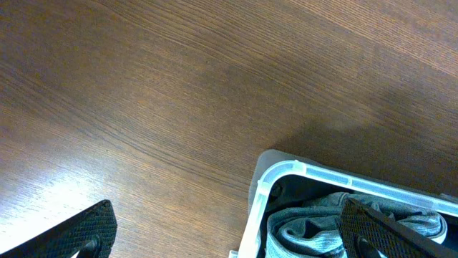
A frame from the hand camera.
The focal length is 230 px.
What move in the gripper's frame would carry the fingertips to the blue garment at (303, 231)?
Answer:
Move the gripper 2.7 inches to the right, 4.1 inches down and 3.1 inches forward.
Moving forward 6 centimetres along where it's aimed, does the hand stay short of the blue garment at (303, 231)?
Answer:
yes
